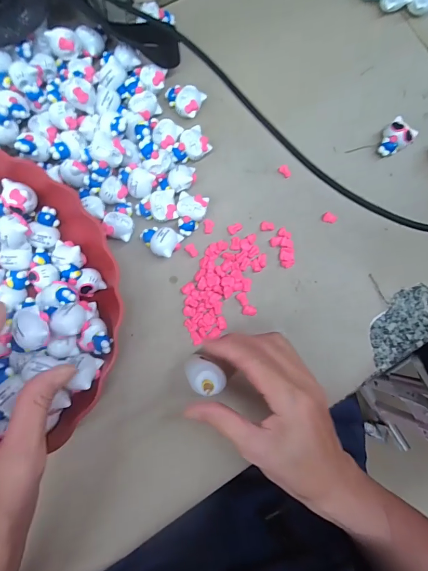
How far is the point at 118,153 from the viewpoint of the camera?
282mm

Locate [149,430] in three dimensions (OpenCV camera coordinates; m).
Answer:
(-0.054, 0.121, 0.293)

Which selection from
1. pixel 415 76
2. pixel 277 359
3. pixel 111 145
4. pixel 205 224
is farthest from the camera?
pixel 415 76

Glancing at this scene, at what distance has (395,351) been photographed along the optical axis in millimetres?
313

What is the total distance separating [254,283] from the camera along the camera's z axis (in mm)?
313

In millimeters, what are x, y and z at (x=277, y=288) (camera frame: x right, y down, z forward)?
(57, 3, 314)

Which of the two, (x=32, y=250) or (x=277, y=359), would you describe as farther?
(x=32, y=250)

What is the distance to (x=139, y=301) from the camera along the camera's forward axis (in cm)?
30.5

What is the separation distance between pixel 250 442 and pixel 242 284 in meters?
0.127

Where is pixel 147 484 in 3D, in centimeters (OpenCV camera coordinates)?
(-5.4, 16.3, 28.9)

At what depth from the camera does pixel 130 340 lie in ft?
0.984

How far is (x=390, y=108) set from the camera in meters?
0.342

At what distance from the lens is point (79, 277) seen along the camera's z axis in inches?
10.78

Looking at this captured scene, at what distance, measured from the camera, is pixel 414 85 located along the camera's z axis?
13.62 inches

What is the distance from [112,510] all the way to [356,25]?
0.502 meters

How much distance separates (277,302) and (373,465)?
110.1 centimetres

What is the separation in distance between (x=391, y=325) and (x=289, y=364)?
0.127 m

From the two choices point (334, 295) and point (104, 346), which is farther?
point (334, 295)

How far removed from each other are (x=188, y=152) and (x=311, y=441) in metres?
0.249

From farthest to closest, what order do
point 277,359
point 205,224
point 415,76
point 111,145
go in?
1. point 415,76
2. point 205,224
3. point 111,145
4. point 277,359

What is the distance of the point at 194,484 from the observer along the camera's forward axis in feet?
0.940

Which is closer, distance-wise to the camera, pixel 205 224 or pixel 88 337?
pixel 88 337

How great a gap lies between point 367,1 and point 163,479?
0.490 metres
